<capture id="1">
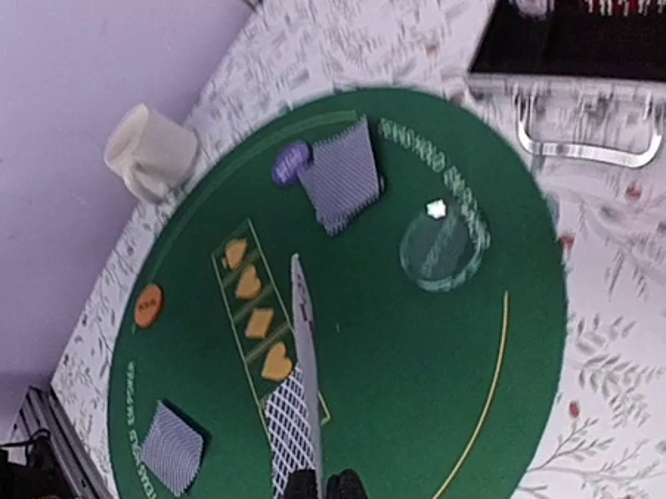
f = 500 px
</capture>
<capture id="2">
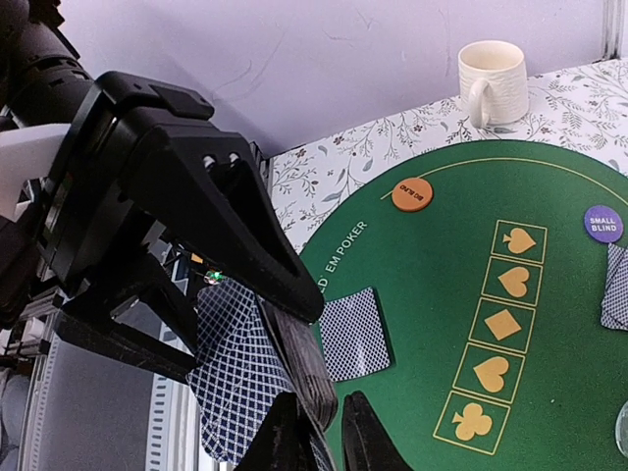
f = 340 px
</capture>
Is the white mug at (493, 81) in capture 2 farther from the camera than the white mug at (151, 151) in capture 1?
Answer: No
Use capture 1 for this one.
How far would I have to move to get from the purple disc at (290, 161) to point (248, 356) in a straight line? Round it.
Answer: 7 in
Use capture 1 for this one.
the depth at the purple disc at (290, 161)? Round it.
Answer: 19 in
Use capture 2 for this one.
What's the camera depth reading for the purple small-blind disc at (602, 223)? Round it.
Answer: 10 in
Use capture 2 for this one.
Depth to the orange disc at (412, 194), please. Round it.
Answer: 15 in
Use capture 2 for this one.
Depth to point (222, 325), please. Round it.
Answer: 5 in
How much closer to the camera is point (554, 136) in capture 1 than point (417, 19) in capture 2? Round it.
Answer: 4 in
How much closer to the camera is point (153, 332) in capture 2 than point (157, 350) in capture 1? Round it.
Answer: 3 in
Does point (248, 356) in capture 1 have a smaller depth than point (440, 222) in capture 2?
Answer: No
